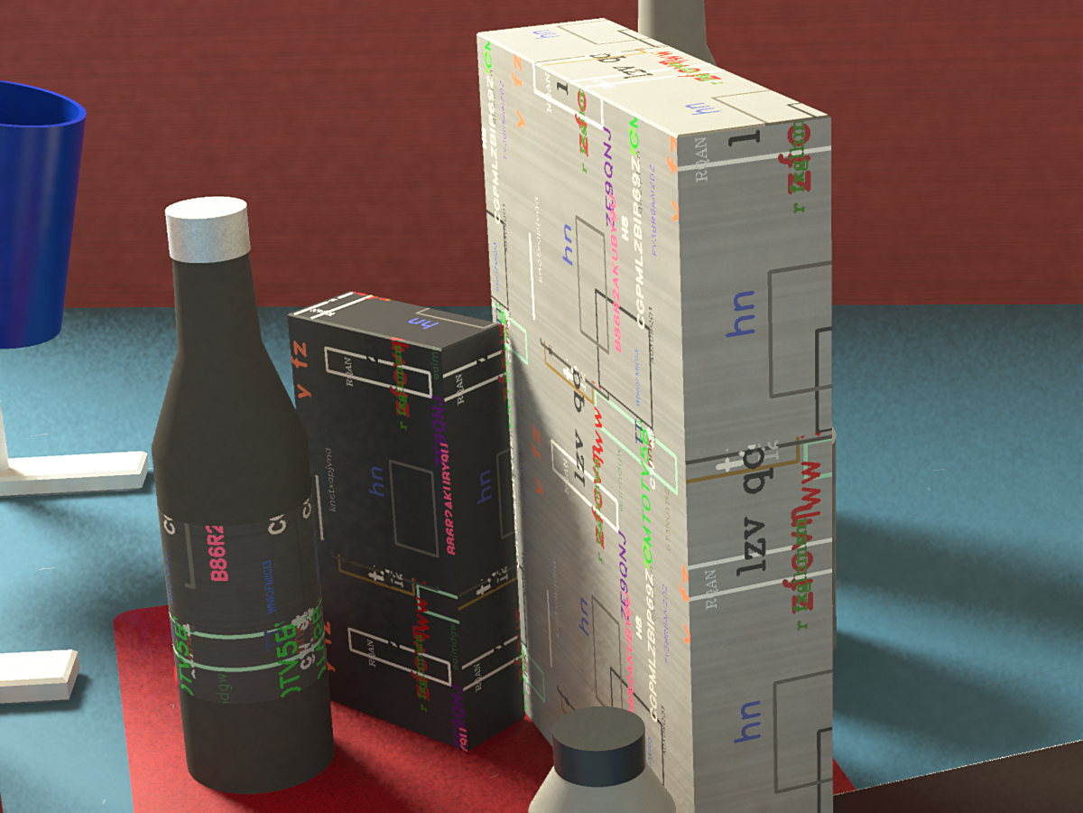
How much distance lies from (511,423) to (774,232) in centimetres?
21.5

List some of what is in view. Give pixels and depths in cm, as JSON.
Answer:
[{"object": "box", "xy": [668, 403], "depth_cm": 73.5}]

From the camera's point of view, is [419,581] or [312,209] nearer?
[419,581]

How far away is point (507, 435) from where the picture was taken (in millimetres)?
900

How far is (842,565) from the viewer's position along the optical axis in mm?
1078

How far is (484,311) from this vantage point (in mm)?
1477

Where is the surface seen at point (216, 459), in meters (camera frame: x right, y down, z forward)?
(-0.122, 0.020, 0.849)

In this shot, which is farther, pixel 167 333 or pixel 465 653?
pixel 167 333

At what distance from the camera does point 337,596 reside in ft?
3.10

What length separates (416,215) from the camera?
1472mm

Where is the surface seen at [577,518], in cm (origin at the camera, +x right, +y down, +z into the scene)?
(1.3, 4.2, 84.2)

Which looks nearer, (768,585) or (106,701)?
(768,585)

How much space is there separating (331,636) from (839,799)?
0.753ft

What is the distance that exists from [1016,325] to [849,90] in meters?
0.18

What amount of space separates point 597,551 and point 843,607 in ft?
0.80

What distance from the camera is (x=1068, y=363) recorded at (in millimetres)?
1330

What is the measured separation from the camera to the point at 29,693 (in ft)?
3.21

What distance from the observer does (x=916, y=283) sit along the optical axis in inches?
56.80
